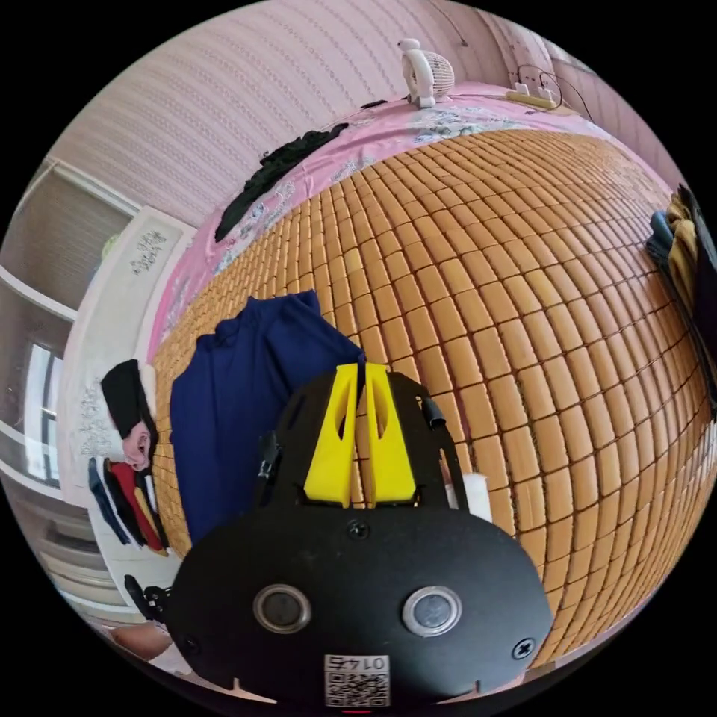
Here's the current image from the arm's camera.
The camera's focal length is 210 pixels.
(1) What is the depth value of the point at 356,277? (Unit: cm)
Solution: Approximately 24.0 centimeters
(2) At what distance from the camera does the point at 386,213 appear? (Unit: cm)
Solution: Approximately 25.0 centimeters
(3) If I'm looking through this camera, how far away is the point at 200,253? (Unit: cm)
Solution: Approximately 77.7 centimeters
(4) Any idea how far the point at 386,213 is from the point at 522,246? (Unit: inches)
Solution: Approximately 7.3 inches
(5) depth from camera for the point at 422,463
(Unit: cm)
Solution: Approximately 6.5 centimeters
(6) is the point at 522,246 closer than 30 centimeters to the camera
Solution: Yes
